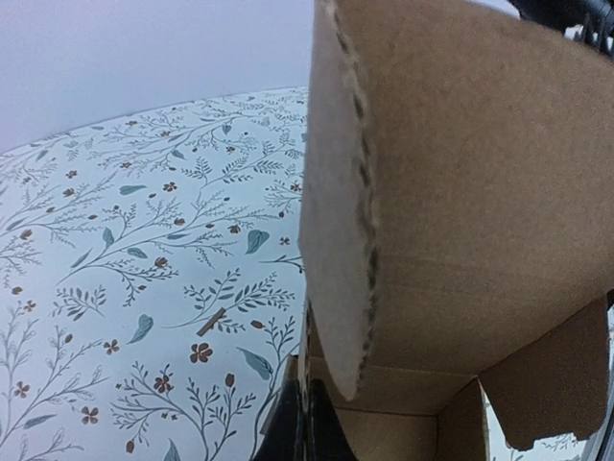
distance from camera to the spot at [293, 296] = 10 in
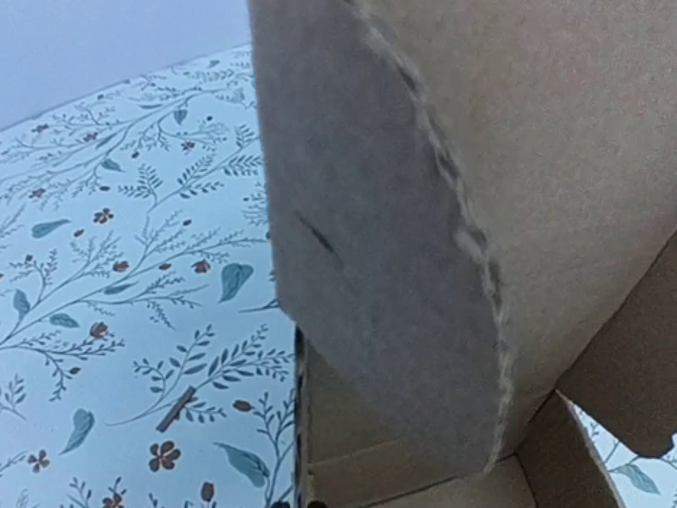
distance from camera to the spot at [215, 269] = 12 in
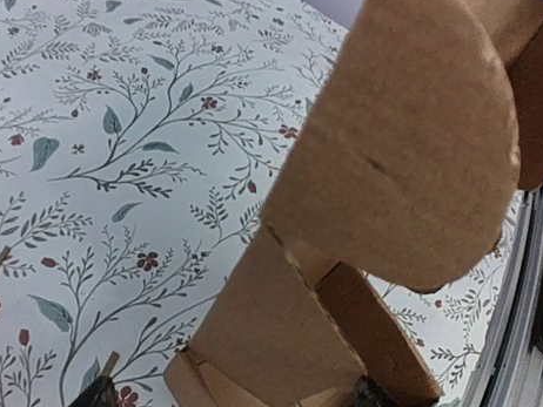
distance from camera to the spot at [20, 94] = 11 in
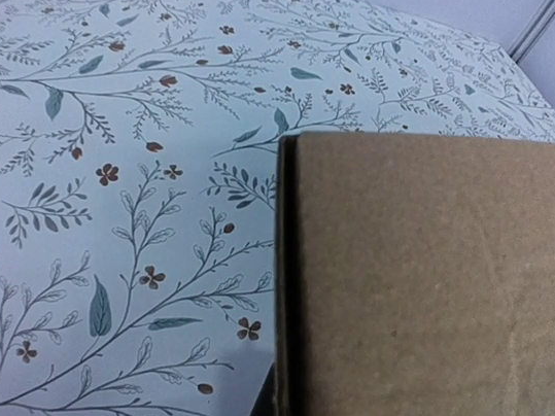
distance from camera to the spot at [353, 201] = 2 in
